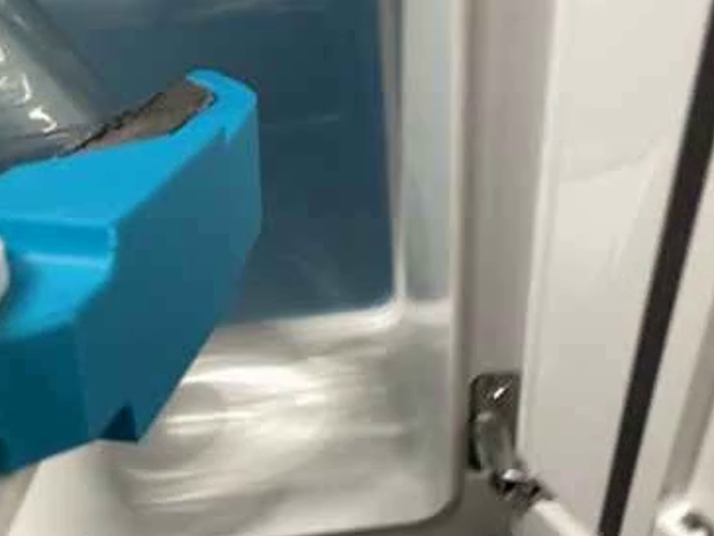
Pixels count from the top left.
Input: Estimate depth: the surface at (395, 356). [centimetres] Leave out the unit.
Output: 26.2
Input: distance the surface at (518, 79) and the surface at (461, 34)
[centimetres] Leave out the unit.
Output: 1.2
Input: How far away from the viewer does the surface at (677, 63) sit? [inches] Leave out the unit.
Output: 4.5
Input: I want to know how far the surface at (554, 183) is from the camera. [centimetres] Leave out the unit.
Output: 14.7
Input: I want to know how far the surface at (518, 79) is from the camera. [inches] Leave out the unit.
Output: 5.7
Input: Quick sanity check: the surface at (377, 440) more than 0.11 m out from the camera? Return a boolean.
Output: true
